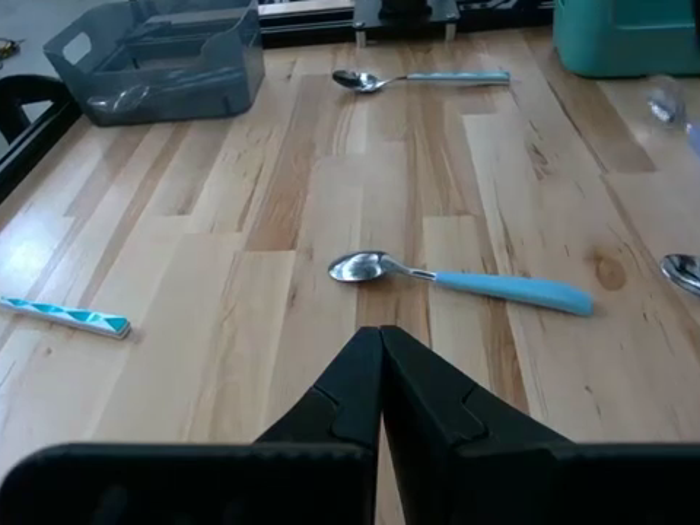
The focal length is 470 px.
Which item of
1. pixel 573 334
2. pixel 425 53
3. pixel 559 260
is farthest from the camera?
pixel 425 53

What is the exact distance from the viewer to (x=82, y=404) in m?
0.254

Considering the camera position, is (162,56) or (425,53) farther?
(162,56)

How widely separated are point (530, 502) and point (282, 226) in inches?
12.41

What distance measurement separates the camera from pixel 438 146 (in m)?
0.402

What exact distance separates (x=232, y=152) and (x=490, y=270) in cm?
25.8

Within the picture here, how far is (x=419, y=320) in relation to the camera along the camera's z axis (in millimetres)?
275

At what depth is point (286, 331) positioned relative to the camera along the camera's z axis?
0.911 ft

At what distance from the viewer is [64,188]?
414 millimetres

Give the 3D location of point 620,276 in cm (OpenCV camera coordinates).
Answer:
(16.2, 0.8, 28.5)

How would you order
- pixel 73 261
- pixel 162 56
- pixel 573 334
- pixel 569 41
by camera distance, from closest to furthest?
pixel 573 334, pixel 73 261, pixel 569 41, pixel 162 56

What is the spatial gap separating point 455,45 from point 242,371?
458 millimetres

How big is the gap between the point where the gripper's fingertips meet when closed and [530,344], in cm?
17.3

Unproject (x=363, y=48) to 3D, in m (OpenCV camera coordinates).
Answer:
(0.016, -0.256, 0.567)

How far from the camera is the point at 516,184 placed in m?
0.356

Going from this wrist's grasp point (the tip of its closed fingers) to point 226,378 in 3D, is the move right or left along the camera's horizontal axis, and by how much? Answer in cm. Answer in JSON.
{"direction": "left", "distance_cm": 7.6}

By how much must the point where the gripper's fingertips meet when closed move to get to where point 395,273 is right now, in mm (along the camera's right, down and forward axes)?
(21, -13, 193)

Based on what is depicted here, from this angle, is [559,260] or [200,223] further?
[200,223]

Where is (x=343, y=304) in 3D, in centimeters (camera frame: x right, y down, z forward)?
(-0.4, 2.5, 28.8)

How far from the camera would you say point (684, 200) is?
0.326m

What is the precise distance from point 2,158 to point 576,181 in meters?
0.503

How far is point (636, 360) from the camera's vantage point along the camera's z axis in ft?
0.799

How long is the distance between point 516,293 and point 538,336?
2.7 cm

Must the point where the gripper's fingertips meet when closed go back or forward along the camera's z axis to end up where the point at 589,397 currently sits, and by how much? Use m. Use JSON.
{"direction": "forward", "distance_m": 0.122}

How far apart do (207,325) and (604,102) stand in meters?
0.390

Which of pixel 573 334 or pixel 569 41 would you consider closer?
pixel 573 334

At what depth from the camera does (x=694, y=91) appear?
42.6 cm
